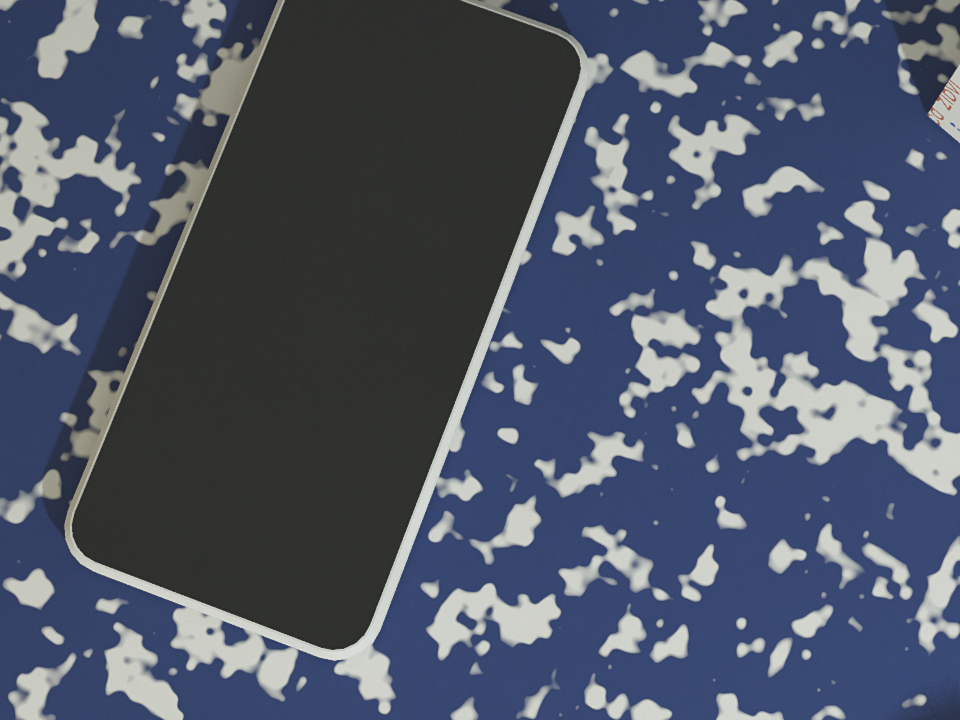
In this image, the depth of the phone at (328, 314) is roughly 19.4 in.
Pixel (244, 586) sits 18.9 in from the camera.
The scene depth at pixel (363, 176) is 19.6 in.
Relative to the camera, pixel (120, 101) sits at a depth of 20.1 in.
Pixel (423, 133) lies at roughly 19.7 in from the camera.
Pixel (473, 254) is at a depth of 19.4 in.
